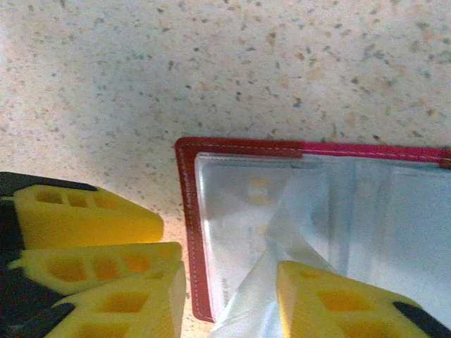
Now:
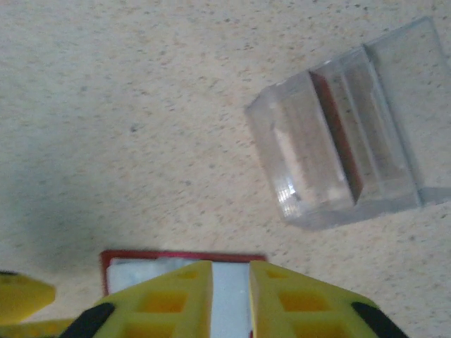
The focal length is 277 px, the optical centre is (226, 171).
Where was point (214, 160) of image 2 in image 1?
out of view
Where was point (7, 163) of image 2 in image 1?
out of view
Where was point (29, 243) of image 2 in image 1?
[68, 126]
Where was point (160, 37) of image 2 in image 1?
out of view
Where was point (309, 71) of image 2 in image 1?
out of view
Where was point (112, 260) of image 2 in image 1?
[198, 158]
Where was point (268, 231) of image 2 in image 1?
out of view
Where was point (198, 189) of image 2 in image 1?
out of view
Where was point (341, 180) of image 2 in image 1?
out of view
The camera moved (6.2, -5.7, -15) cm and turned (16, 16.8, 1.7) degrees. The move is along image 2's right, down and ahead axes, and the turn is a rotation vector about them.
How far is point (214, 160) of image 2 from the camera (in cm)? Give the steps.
Match in image 1: out of view, so can't triangulate
Estimated depth ≈ 24.2 cm
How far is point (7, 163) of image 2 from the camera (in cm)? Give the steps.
Match in image 1: out of view, so can't triangulate
Estimated depth ≈ 28.4 cm
